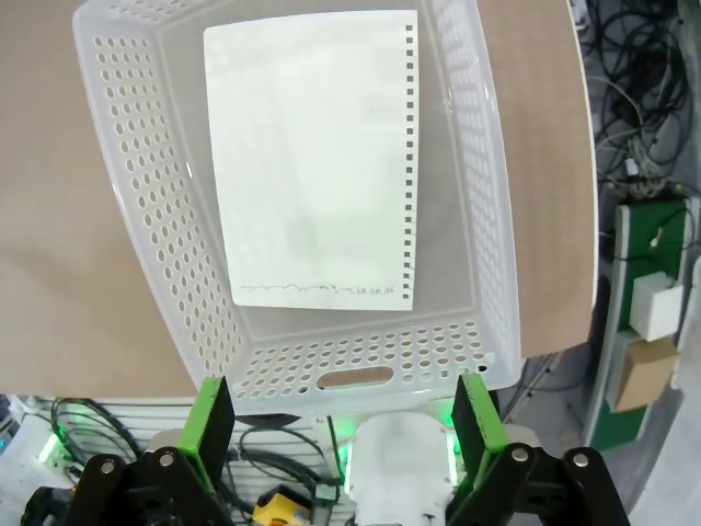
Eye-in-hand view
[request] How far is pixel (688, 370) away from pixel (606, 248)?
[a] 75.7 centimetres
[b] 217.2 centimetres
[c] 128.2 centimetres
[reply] [a] 75.7 centimetres
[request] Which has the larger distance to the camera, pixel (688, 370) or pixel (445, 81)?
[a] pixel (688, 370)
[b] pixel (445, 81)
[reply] [a] pixel (688, 370)
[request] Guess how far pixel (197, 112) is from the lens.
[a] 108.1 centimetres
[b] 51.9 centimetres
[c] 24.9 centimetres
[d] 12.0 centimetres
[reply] [c] 24.9 centimetres
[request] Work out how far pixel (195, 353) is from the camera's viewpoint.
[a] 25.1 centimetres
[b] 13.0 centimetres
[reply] [a] 25.1 centimetres
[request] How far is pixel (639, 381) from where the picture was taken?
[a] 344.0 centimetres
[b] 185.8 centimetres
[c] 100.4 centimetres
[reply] [c] 100.4 centimetres
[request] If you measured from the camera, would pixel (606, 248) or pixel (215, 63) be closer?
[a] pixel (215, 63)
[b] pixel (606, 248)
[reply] [a] pixel (215, 63)
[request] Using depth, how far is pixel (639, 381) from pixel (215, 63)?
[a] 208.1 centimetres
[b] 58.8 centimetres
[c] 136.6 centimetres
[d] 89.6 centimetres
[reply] [c] 136.6 centimetres
